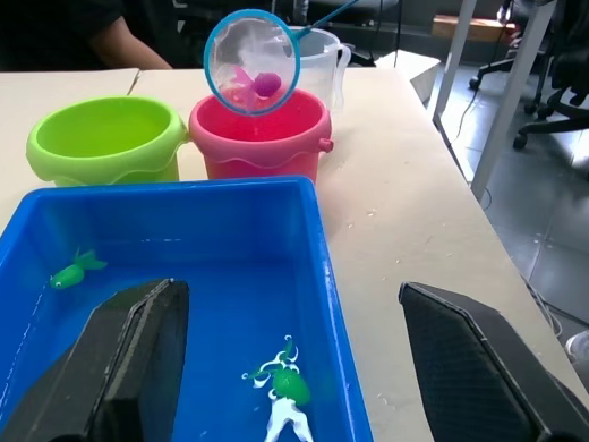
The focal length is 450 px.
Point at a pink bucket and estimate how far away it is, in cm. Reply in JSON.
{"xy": [280, 142], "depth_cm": 32.7}
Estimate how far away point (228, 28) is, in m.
0.334
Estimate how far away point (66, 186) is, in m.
0.321
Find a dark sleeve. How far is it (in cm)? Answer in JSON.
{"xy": [90, 15], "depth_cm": 86.1}
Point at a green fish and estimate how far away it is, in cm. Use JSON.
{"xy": [71, 274], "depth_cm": 31.6}
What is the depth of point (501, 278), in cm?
34.7
